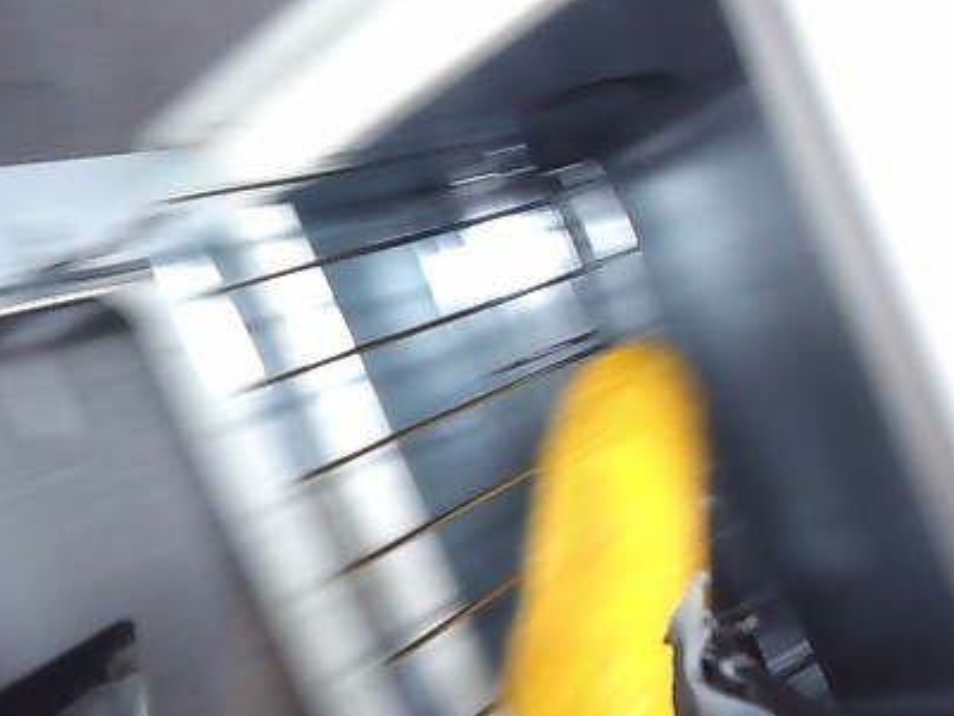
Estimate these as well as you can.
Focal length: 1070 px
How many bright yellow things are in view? One
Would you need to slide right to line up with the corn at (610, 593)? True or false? True.
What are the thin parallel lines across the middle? Wires
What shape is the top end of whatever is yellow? Rounded
